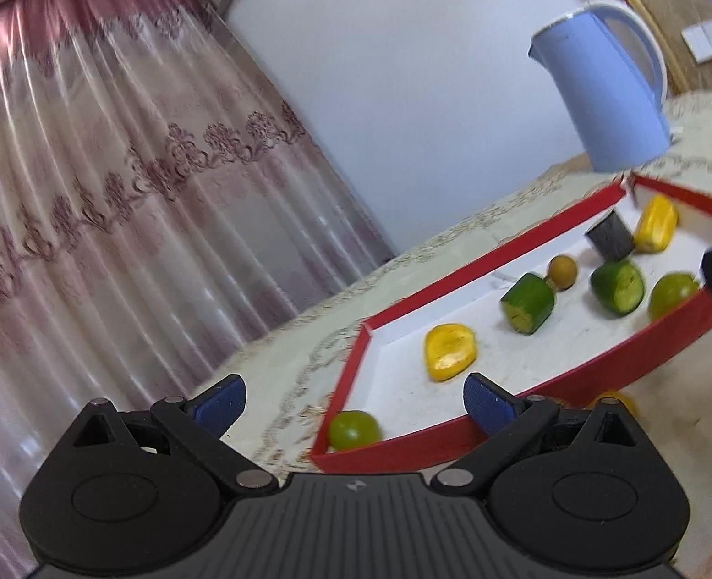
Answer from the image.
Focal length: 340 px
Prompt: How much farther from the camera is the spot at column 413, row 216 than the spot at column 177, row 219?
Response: Approximately 37.7 centimetres.

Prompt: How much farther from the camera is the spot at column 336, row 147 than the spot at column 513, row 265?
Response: Approximately 103.2 centimetres.

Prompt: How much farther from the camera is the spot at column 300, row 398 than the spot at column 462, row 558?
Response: Approximately 32.8 centimetres.

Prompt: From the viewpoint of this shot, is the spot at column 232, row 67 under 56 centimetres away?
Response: No.

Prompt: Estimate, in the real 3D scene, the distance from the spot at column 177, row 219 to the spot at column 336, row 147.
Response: Approximately 70.5 centimetres.

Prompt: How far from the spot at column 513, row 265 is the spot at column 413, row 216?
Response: Approximately 107.3 centimetres.

